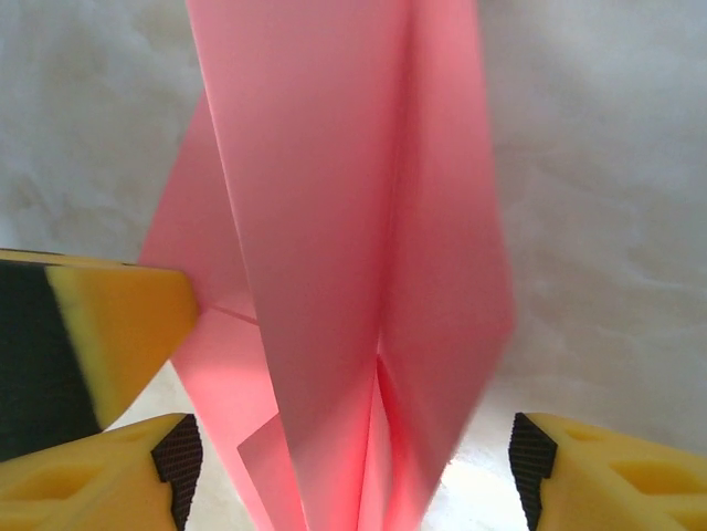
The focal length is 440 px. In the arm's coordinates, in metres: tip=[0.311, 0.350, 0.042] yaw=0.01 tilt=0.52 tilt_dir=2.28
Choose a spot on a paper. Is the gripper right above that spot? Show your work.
Paper: at (347, 155)
Going straight down, the gripper lands at: (390, 393)
Gap right in the picture ~ -0.006 m
Gap up in the picture ~ 0.061 m
Picture right, in the arm's axes = (cos(yaw), sin(yaw)) = (cos(0.01), sin(0.01)) = (1.000, 0.010)
Picture up, in the arm's axes = (-sin(yaw), cos(yaw)) = (-0.010, 1.000)
Move = gap right * picture right + gap up * picture up = -0.006 * (1.000, 0.010) + 0.061 * (-0.010, 1.000) = (-0.007, 0.061) m
New position = tip + move = (0.311, 0.350) + (-0.007, 0.061) = (0.304, 0.411) m
Length of the move = sqrt((-0.007)**2 + 0.061**2) = 0.061 m
Lined up (within 0.02 m)? 0.061 >= 0.02, so no
